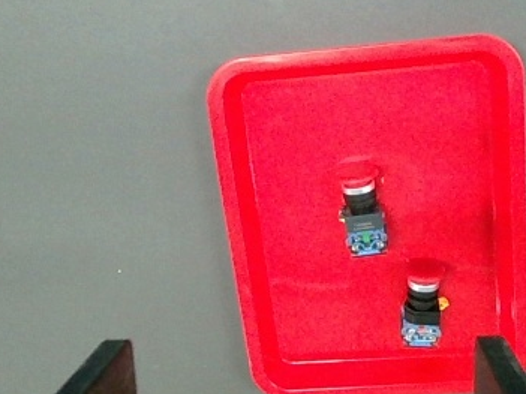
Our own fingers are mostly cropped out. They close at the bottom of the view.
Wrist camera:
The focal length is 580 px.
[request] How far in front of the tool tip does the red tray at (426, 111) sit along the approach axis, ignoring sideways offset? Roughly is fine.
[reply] It's 36 centimetres.
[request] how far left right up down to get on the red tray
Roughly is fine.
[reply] 8 centimetres to the right and 7 centimetres up.
